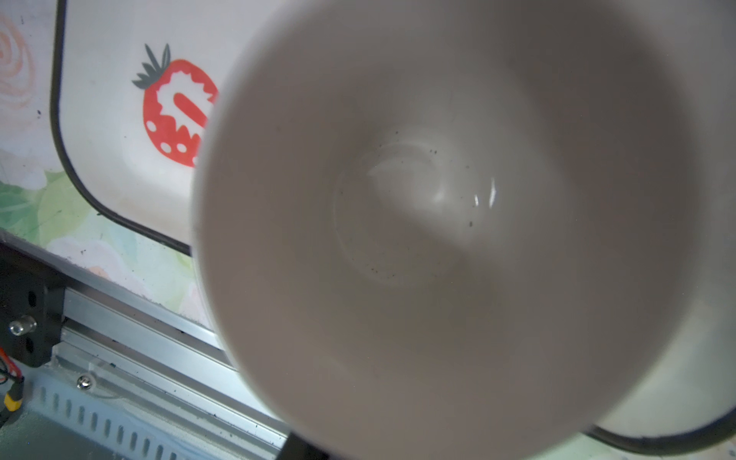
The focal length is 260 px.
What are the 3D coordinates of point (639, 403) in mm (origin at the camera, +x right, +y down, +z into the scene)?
(141, 75, 129)

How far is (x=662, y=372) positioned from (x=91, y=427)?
0.368m

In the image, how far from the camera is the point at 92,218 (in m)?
0.159

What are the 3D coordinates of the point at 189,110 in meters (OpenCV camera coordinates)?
(-0.088, -0.064, 0.132)

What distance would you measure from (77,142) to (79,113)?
14 millimetres

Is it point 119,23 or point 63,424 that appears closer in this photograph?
point 119,23

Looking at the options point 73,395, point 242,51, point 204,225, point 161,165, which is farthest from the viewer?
point 73,395

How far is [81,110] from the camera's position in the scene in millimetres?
135

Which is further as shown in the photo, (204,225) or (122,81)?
(122,81)

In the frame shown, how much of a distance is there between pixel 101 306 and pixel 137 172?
0.319 feet

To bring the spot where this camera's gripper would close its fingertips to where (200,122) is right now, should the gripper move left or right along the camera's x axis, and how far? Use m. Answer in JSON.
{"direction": "left", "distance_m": 0.081}

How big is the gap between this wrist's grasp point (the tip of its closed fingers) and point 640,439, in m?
0.150

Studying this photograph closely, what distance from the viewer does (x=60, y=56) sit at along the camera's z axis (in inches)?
5.00

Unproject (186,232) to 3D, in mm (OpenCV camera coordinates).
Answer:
(-99, -6, 146)

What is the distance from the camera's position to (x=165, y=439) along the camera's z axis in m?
0.188

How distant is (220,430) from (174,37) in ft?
0.730

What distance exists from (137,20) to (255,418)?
22.1cm

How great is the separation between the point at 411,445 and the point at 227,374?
154mm

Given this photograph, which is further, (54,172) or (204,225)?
(54,172)

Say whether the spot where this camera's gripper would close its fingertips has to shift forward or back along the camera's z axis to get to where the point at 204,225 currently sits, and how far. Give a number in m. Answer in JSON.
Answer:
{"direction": "back", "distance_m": 0.035}

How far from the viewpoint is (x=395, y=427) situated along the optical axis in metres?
0.062

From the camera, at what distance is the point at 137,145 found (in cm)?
13.9

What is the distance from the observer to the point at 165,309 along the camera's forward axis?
6.56 inches

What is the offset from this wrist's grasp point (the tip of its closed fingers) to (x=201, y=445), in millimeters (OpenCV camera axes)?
(-113, 84, 90)

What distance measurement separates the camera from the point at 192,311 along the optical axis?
163 mm

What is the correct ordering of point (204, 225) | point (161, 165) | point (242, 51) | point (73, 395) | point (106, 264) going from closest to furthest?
point (204, 225), point (242, 51), point (161, 165), point (106, 264), point (73, 395)

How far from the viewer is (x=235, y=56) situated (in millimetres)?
124
